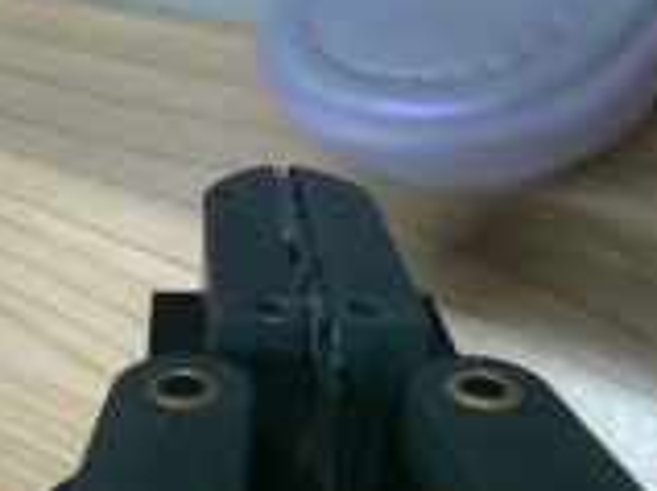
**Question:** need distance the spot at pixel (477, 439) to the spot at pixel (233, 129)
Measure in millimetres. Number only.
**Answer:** 95

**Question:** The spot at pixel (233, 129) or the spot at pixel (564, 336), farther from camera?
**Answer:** spot at pixel (233, 129)

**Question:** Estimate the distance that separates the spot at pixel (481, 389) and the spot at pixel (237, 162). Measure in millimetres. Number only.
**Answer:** 83

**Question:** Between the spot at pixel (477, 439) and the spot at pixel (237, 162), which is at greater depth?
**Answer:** spot at pixel (237, 162)

